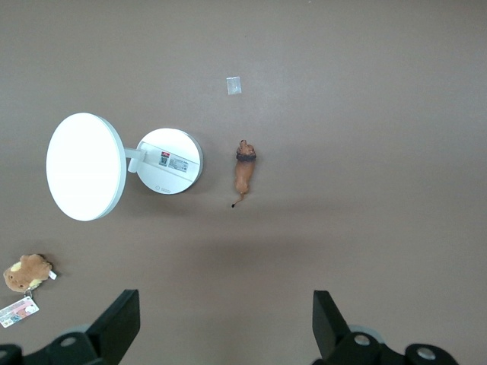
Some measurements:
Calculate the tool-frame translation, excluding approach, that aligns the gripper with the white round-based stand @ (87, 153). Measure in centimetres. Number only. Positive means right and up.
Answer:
-16.0, 8.3
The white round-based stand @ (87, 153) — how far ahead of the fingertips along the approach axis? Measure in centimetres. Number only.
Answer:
15.8
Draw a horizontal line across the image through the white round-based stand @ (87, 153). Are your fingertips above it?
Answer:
no
